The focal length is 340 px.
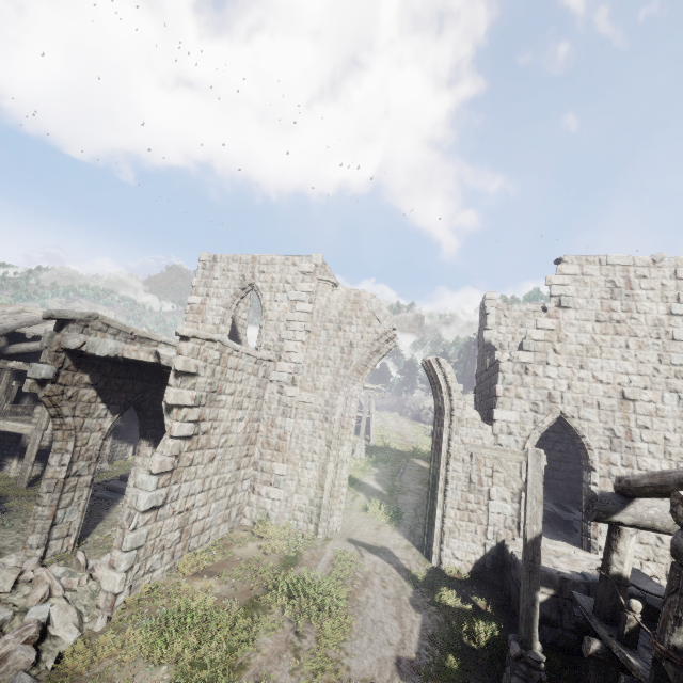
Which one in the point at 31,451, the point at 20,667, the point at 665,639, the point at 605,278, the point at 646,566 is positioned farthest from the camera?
the point at 31,451

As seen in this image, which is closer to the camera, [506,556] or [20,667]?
[20,667]

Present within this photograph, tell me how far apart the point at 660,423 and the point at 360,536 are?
34.0 ft

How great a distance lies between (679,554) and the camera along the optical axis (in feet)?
14.1

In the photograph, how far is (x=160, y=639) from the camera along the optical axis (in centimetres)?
675

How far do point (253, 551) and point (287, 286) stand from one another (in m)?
9.60

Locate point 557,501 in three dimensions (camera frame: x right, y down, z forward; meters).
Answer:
(9.51, 7.02, 15.03)

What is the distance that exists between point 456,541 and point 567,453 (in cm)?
813

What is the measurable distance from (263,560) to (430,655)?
206 inches

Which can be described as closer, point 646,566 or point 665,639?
point 665,639

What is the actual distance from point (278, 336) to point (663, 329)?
13.3 m

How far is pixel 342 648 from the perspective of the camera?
23.8 feet

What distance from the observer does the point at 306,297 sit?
45.8 ft

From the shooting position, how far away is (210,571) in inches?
374

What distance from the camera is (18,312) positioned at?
1866cm

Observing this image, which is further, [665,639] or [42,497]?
[42,497]

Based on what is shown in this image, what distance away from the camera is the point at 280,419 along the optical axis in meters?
13.0

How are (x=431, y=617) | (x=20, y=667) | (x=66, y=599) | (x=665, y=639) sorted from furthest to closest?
(x=431, y=617) > (x=66, y=599) > (x=20, y=667) > (x=665, y=639)

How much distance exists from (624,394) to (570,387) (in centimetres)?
150

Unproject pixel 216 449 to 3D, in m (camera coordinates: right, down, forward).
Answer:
(-3.91, 3.38, 10.64)

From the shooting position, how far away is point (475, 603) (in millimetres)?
9445

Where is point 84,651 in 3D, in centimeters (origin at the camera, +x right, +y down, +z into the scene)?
(-476, 575, 633)

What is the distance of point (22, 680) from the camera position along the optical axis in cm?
572
